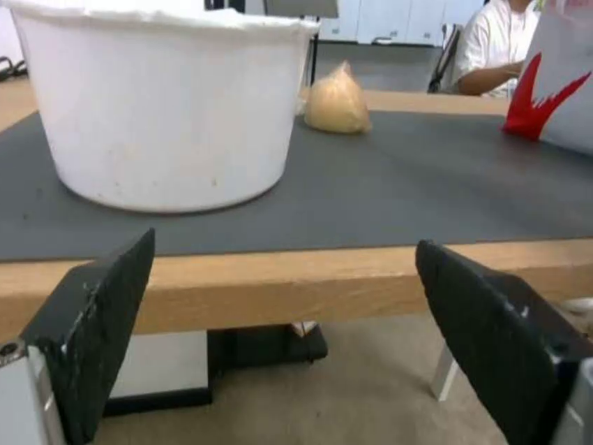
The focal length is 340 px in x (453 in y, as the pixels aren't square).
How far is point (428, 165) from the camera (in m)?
0.371
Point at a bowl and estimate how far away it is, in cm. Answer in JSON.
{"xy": [161, 109], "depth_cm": 20.7}
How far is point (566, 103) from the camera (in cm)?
42.7
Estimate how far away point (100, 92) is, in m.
0.198
